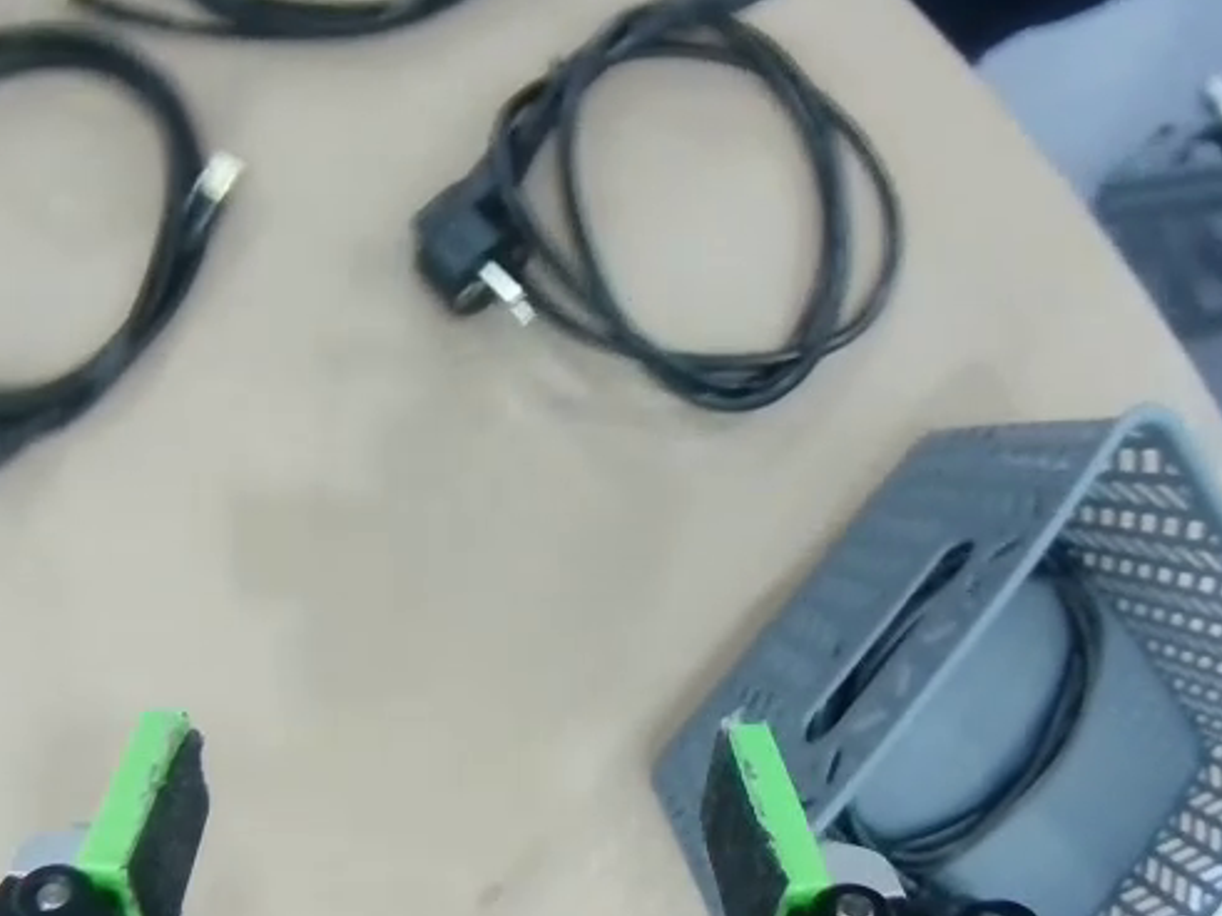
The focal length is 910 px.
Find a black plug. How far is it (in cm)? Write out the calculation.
Location: (466, 255)
Opposite edges: (427, 281), (515, 241)
Size in pixels = sqrt((515 - 427)^2 + (281 - 241)^2) = 97 px
Actual size ≈ 3.4 cm
Distance = focal length * actual size / size in pixels = 910 * 3.4 / 97 = 31.9 cm
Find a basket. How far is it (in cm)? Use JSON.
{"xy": [1198, 777], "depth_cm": 40.0}
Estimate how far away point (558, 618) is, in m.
0.346
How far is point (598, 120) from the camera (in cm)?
32.8
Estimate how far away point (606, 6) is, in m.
0.323
